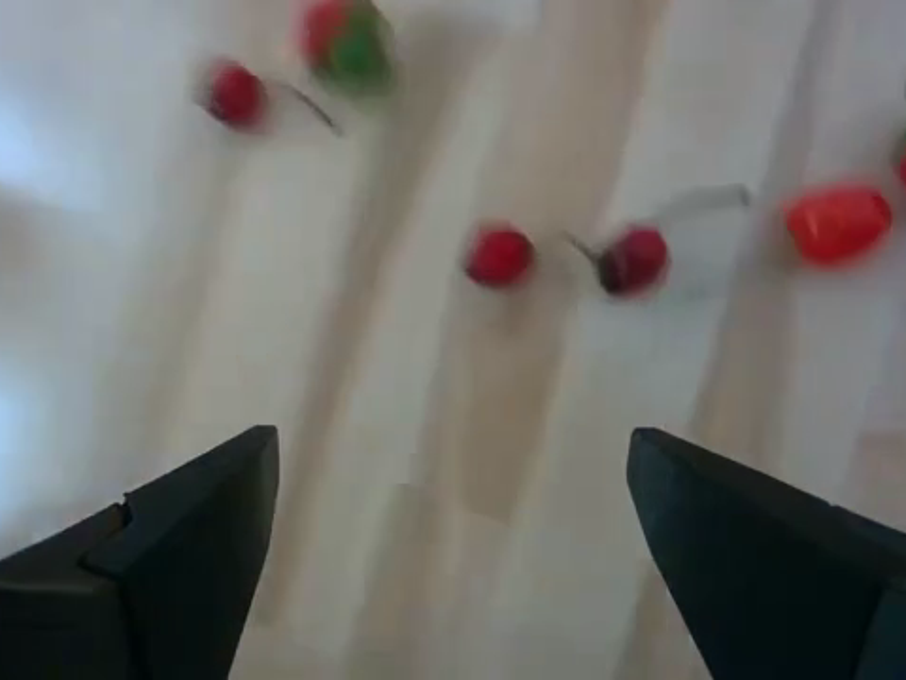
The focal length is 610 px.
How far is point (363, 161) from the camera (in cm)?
22.6
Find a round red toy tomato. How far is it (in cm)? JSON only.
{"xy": [840, 218], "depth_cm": 17.1}
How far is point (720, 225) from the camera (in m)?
0.196
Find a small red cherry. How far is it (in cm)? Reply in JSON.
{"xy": [501, 252], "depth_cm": 19.8}
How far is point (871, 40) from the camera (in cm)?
18.7
